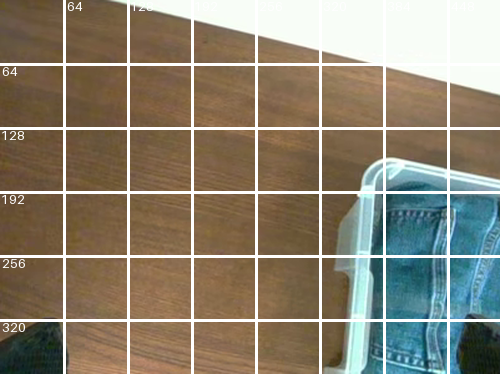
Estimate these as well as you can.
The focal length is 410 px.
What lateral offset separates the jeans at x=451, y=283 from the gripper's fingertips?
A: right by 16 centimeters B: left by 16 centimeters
A

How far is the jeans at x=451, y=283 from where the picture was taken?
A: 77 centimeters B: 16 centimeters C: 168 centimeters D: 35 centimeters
D

